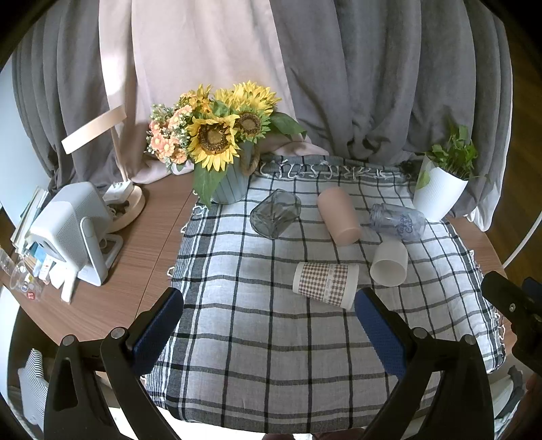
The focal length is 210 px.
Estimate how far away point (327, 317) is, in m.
0.299
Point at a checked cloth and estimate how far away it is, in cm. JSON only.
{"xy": [254, 355], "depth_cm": 26.2}
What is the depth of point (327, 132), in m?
0.535
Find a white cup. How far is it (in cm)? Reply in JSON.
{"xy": [388, 268], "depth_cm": 30.9}
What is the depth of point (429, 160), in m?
0.371
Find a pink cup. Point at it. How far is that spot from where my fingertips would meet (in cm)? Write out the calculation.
Where the fingertips would meet: at (268, 284), depth: about 13.1 cm
Pink cup: at (335, 206), depth: about 39.2 cm
Ahead = object depth - fingertip depth = 39.2 - 13.1 = 26.1 cm
Right of the fingertips: about 13.2 cm
Down from the fingertips: about -8.0 cm
Total distance = sqrt(ahead^2 + right^2 + down^2) = sqrt(26.1^2 + 13.2^2 + (-8.0)^2) = 30.3 cm
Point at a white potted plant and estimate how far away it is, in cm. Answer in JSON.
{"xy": [444, 190], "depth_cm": 36.0}
